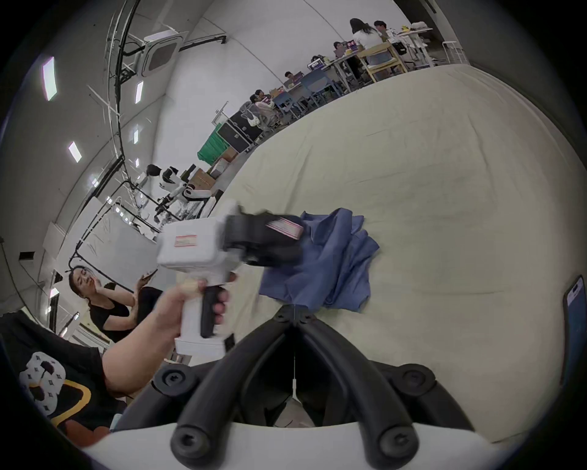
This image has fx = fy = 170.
1. Relative to the camera, is the point at column 267, row 176 nearer than the point at column 356, row 239? (Y/N)
N
2. The point at column 366, row 130 is how far from the point at column 338, row 92? No need to be exact.
105 inches
3. Depth to the point at column 234, row 310, please. No need to be exact.
17 inches
4. Taking the point at column 366, row 130 as the closer one, how much farther is the point at column 295, row 137? No need to be exact.
18 inches
5. Depth check: which is nearer the camera, the point at column 338, row 92 or the point at column 249, row 172?
the point at column 249, row 172
6. I want to know how far the point at column 249, row 172 is from the point at column 234, row 310. No need to be exact.
39 inches
7. In three-dimensional space, how far apart are the point at column 356, row 239 and the point at column 267, row 176? No need to be exact.
26 inches
